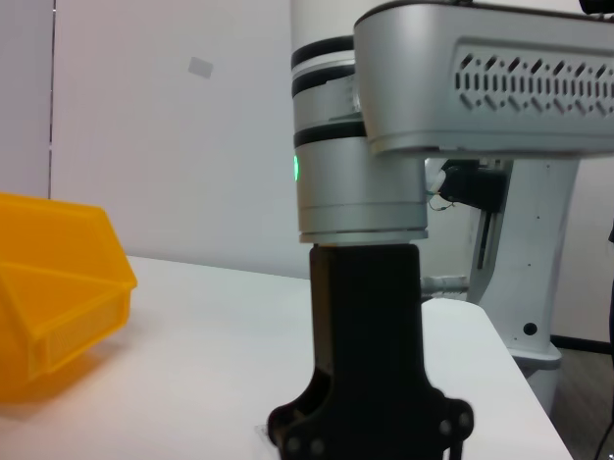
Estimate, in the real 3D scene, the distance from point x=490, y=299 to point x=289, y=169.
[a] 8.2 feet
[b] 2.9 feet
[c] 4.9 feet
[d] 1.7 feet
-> c
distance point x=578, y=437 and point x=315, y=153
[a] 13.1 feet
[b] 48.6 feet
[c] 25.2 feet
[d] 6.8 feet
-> d
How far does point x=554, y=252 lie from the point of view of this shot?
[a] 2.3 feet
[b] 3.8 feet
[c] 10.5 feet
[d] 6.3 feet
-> d
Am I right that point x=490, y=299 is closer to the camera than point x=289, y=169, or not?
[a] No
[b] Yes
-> a
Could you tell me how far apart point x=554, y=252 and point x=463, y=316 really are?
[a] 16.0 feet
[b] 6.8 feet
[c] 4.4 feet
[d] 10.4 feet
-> c
